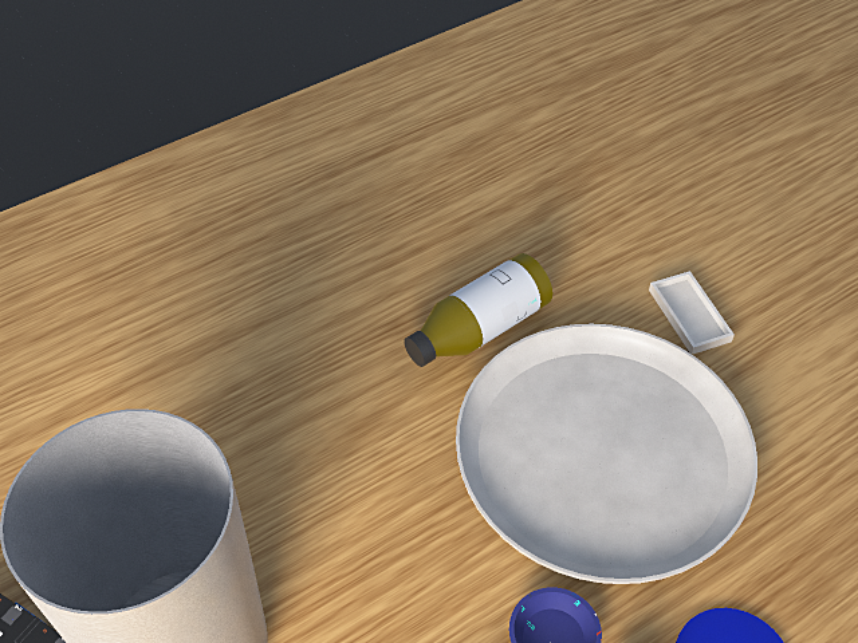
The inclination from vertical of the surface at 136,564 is 2 degrees.
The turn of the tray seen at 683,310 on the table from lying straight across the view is 70 degrees.
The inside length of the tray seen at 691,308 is 7.6 cm.
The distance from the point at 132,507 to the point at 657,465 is 42.6 cm.
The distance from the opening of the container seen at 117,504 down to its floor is 21.9 cm.
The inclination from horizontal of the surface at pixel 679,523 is 0 degrees.
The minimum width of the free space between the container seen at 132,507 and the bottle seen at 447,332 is 24.0 cm.
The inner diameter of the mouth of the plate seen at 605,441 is 24.4 cm.
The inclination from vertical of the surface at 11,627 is 80 degrees.
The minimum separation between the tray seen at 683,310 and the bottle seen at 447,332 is 10.3 cm.
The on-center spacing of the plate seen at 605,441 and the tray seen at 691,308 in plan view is 18.3 cm.
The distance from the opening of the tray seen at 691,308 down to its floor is 0.8 cm.
